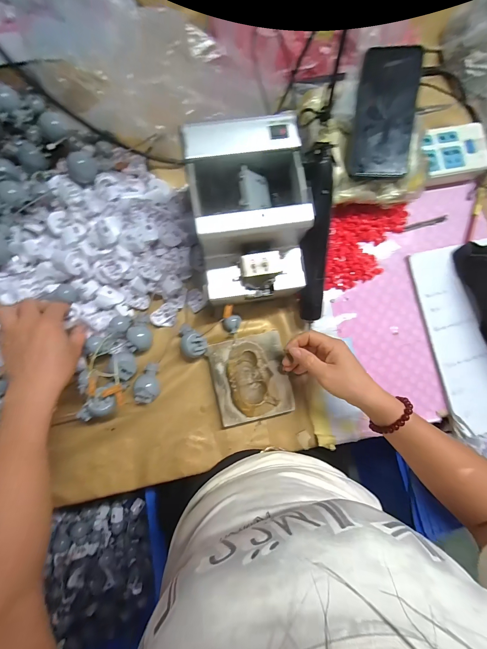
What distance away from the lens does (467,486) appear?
30.5 cm

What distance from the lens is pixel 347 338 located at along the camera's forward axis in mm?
442

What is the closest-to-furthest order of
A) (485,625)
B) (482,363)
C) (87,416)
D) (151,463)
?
(485,625)
(87,416)
(151,463)
(482,363)

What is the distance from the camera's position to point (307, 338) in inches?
14.24

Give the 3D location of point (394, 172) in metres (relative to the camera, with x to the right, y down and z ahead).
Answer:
(0.210, -0.211, 0.395)

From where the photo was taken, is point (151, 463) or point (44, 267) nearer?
point (44, 267)

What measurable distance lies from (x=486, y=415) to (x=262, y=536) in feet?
1.431

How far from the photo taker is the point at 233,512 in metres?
0.293

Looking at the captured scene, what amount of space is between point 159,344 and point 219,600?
299 mm

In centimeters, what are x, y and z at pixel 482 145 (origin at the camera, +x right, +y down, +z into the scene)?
(39.7, -29.7, 47.3)

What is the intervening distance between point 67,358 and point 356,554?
321 millimetres

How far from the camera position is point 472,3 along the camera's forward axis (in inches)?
19.95

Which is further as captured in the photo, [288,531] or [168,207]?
[168,207]

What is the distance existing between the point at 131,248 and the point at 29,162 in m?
0.201

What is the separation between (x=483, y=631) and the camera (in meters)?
0.155

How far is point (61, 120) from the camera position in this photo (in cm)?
39.7

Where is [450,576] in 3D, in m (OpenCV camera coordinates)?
(0.133, 0.162, 0.183)

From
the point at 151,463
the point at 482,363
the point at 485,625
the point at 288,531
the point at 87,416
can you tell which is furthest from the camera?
the point at 482,363

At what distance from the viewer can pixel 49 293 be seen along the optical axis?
368 mm

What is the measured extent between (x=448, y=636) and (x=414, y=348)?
0.362 meters

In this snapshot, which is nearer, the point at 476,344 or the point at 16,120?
the point at 16,120

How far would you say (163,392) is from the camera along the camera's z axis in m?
0.413

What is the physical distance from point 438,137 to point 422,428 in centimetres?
46.2
